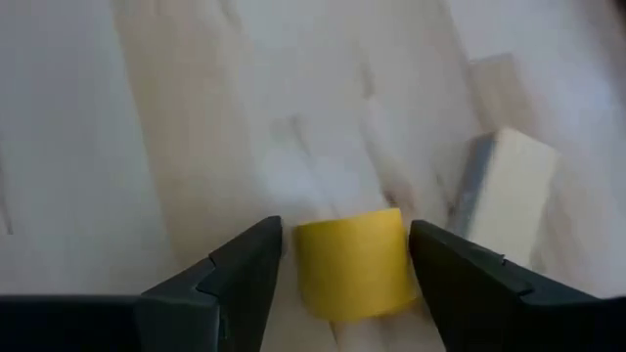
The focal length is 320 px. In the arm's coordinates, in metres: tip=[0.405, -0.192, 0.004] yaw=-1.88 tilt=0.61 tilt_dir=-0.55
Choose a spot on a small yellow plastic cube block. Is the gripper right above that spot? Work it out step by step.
Small yellow plastic cube block: at (354, 263)
Where the gripper would land: (348, 232)
Offset right in the image ≈ -0.002 m
Offset up in the image ≈ -0.009 m
Image right, in the arm's axes = (cos(yaw), sin(yaw)) = (cos(-1.88), sin(-1.88)) = (-0.304, -0.953)
Image up, in the arm's axes = (-sin(yaw), cos(yaw)) = (0.953, -0.304)
Move = offset right · image right + offset up · image up = -0.002 · (-0.304, -0.953) + (-0.009) · (0.953, -0.304) = (-0.008, 0.005) m
Goal = tip + move = (0.405, -0.192) + (-0.008, 0.005) = (0.397, -0.187) m
Distance to move = √((-0.008)² + 0.005²) = 0.009 m
Lined up (within 0.02 m)? 0.009 < 0.02, so yes
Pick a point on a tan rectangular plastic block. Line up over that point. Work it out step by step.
Tan rectangular plastic block: at (510, 196)
Where the gripper would land: (348, 232)
Offset right in the image ≈ 0.054 m
Offset up in the image ≈ 0.013 m
Image right, in the arm's axes = (cos(yaw), sin(yaw)) = (cos(-1.88), sin(-1.88)) = (-0.304, -0.953)
Image up, in the arm's axes = (-sin(yaw), cos(yaw)) = (0.953, -0.304)
Move = offset right · image right + offset up · image up = 0.054 · (-0.304, -0.953) + 0.013 · (0.953, -0.304) = (-0.004, -0.055) m
Goal = tip + move = (0.405, -0.192) + (-0.004, -0.055) = (0.401, -0.247) m
Distance to move = √((-0.004)² + (-0.055)²) = 0.055 m
Lined up already (within 0.02 m)? 0.055 ≥ 0.02, so no
